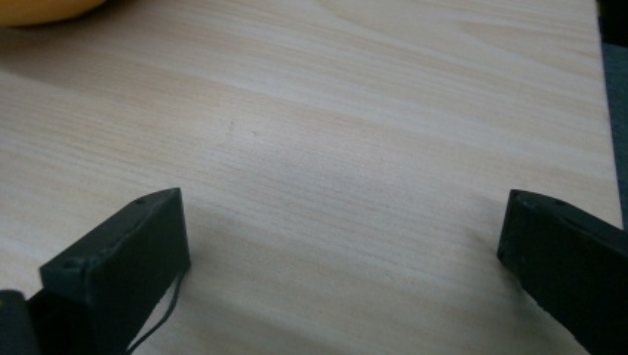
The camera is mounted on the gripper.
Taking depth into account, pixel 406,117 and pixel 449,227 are 4.3 centimetres apart.
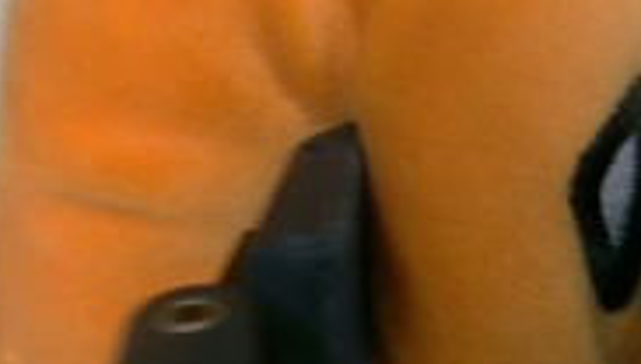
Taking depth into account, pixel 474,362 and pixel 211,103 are 5.8 centimetres apart.
